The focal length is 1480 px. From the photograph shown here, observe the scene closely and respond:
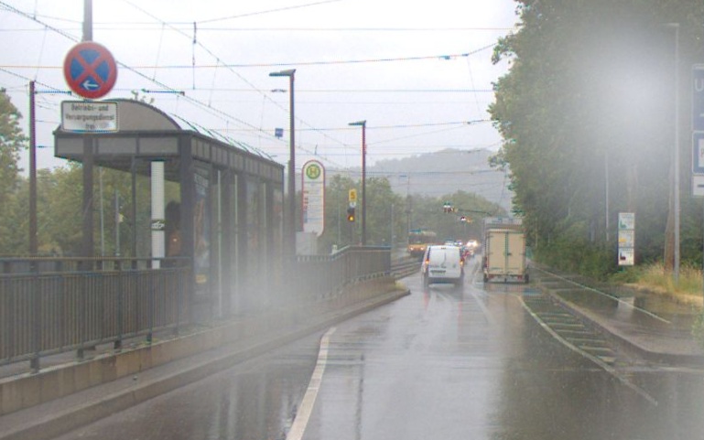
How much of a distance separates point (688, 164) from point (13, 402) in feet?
40.5

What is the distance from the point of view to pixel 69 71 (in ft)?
52.6

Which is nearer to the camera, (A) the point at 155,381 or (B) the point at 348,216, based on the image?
(A) the point at 155,381

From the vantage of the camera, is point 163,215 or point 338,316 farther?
point 338,316

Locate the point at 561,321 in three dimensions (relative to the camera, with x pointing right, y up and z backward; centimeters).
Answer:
(314, -146, -2202)

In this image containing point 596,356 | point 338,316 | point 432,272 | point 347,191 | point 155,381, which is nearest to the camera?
point 155,381

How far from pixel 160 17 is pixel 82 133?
56.7 inches

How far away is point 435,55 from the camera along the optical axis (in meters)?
22.1

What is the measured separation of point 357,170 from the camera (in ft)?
187

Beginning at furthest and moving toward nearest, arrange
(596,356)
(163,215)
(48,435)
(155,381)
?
(596,356) > (163,215) > (155,381) > (48,435)

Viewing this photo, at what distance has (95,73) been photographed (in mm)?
16248

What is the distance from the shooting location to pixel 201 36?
1628 cm

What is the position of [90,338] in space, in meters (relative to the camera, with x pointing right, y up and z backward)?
(-2.66, -1.16, -15.49)

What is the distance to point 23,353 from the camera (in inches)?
524

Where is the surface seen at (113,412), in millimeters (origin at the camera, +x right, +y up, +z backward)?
(-2195, -1708, -14019)

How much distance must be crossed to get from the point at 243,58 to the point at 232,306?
23.8 feet

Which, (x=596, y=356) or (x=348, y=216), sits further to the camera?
(x=348, y=216)

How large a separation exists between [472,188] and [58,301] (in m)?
9.29

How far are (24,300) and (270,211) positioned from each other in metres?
13.9

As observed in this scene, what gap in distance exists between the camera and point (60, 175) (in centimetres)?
1609

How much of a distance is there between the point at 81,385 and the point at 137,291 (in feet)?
8.41

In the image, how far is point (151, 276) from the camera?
17935 mm

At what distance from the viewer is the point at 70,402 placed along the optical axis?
13732 mm
